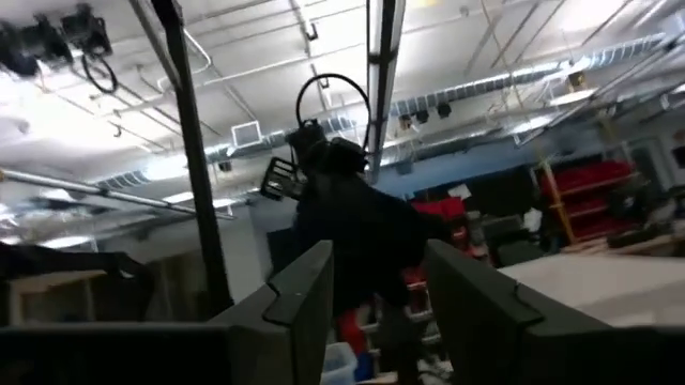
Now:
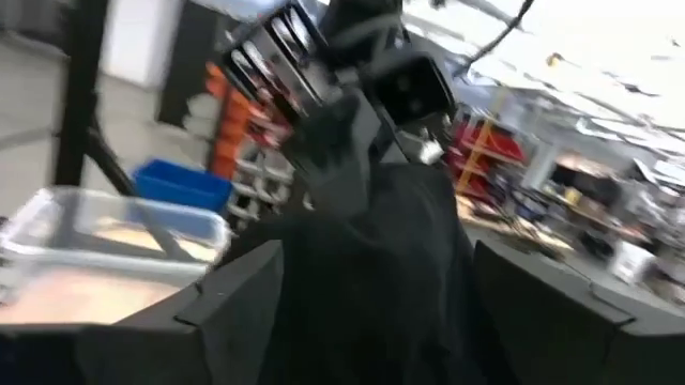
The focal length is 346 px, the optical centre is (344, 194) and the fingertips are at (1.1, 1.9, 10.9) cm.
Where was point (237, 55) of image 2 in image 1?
[267, 187]
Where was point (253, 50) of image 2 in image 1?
[272, 183]
